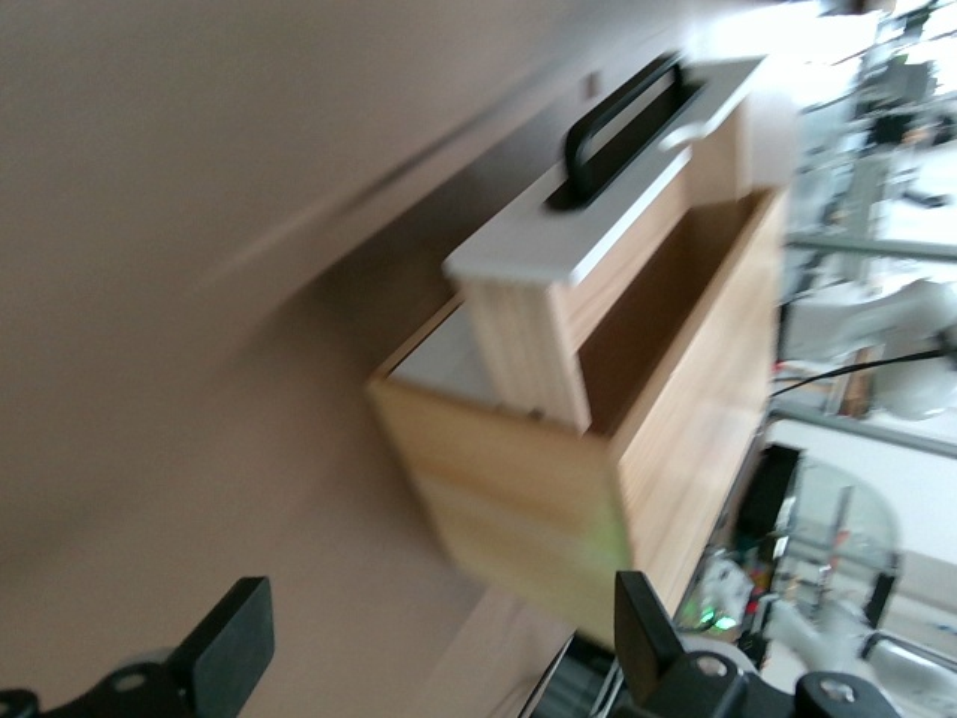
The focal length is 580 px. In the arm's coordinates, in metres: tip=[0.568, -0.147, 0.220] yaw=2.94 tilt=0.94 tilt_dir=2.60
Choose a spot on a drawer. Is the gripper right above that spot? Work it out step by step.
Drawer: pixel (598, 225)
Spot straight below the gripper: (111, 398)
Offset right in the image ≈ 0.179 m
Offset up in the image ≈ 0.077 m
Image right, in the arm's axes = (cos(yaw), sin(yaw)) = (cos(2.94), sin(2.94)) = (-0.980, 0.200)
Image up, in the arm's axes = (-sin(yaw), cos(yaw)) = (-0.200, -0.980)
Move = offset right × image right + offset up × image up = 0.179 × (-0.980, 0.200) + 0.077 × (-0.200, -0.980) = (-0.191, -0.040) m
Goal = tip + move = (0.568, -0.147) + (-0.191, -0.040) = (0.377, -0.187) m
Distance to move = √((-0.191)² + (-0.040)²) = 0.195 m
Lined up (within 0.02 m)? 0.195 ≥ 0.02, so no
